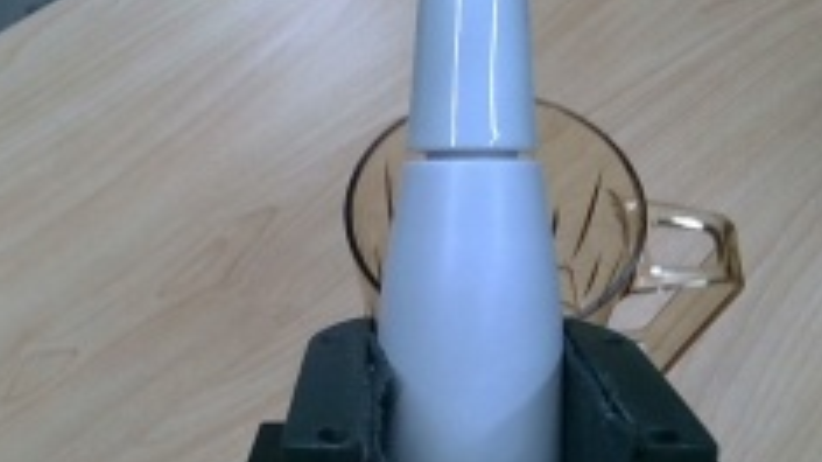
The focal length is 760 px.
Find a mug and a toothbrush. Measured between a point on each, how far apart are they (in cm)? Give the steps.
Mug: at (582, 162), depth ≈ 21.6 cm
Toothbrush: at (466, 309), depth ≈ 8.8 cm
Offset across the image ≈ 6.6 cm
Depth offset = 21.6 - 8.8 = 12.8 cm
Total distance = sqrt(offset across the image^2 + depth offset^2) = sqrt(6.6^2 + 12.8^2) = 14.4 cm
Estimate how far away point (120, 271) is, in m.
0.31
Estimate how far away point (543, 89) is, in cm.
34.4
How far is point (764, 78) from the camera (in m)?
0.34
